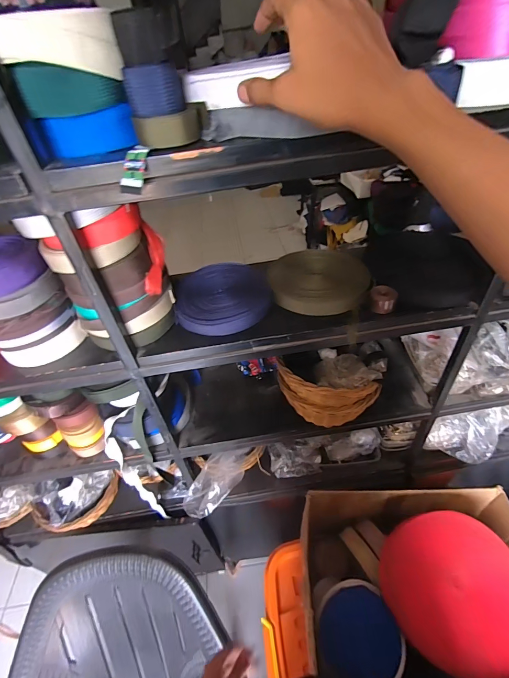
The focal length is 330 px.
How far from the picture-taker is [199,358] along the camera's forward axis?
53.2 cm

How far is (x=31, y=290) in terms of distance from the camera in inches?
17.57

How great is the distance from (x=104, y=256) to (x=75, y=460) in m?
0.477

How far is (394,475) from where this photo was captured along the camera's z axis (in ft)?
2.888

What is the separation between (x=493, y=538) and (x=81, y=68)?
3.141ft

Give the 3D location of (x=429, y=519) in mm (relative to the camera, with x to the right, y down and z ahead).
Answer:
(365, 379, 690)

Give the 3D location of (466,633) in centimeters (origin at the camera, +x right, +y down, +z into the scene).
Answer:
(37.7, 52.3, 58.4)

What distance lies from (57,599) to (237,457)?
0.521 metres

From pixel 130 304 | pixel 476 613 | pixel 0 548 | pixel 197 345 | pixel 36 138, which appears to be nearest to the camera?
pixel 36 138

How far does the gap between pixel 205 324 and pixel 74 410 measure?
1.104 ft

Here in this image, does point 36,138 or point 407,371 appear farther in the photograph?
point 407,371

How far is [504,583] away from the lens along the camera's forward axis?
604 mm

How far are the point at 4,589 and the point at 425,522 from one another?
5.109 feet

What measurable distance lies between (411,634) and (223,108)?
2.872 feet

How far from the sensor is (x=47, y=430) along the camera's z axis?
67.3cm

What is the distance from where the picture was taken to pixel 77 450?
26.90 inches

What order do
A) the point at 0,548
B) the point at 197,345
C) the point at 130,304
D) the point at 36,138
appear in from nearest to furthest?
the point at 36,138
the point at 130,304
the point at 197,345
the point at 0,548

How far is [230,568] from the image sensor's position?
1.275m

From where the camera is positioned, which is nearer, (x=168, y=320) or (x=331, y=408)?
(x=168, y=320)

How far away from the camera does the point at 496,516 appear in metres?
0.729

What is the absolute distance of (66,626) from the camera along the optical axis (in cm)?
76.6

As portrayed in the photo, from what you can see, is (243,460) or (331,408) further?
(243,460)

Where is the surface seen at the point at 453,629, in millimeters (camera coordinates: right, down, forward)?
(357, 523, 592)
